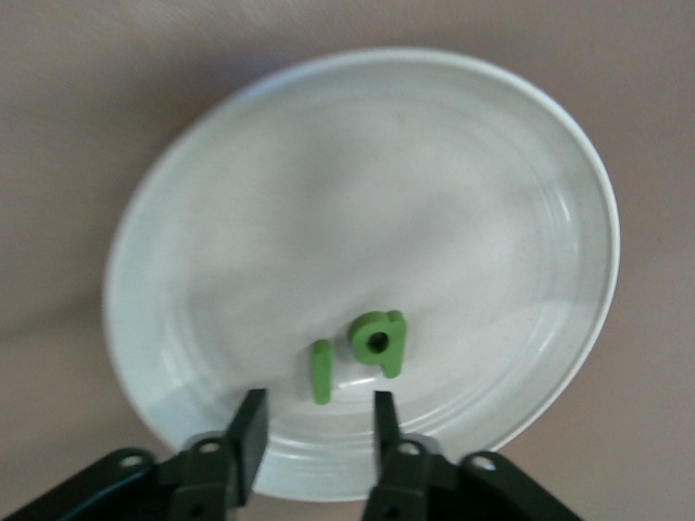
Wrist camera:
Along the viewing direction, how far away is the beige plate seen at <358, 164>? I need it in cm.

approx. 15.5 cm

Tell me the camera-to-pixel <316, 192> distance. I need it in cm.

approx. 15.7 cm

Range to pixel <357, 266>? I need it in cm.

approx. 17.4 cm

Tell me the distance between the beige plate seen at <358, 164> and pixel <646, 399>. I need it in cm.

approx. 23.2 cm

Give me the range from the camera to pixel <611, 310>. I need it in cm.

approx. 21.5 cm

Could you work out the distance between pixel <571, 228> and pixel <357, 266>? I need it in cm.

approx. 8.9 cm

